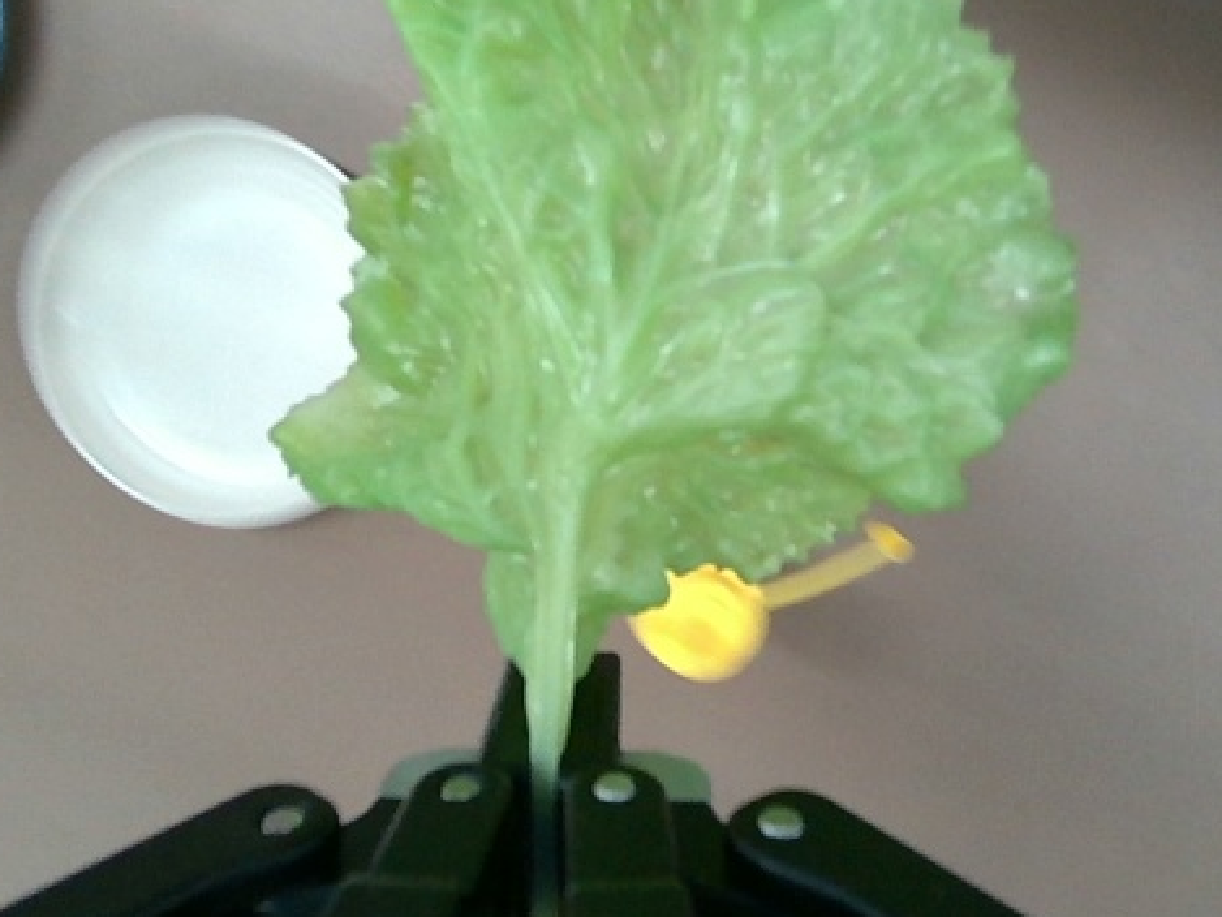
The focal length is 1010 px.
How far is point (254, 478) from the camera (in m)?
0.513
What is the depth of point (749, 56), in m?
0.135
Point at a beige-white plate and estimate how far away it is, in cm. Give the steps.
Pixel: (160, 324)
Opposite edges: (175, 517), (195, 117)
Apparent span = √((195 - 175)² + (517 - 117)²) = 400 px
Physical span ≈ 20.0 cm
Distance = focal length × physical span / apparent span = 1010 × 20.0 / 400 = 50.5 cm
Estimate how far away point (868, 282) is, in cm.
13.9
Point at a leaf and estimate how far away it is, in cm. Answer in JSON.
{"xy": [681, 280], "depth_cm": 13.5}
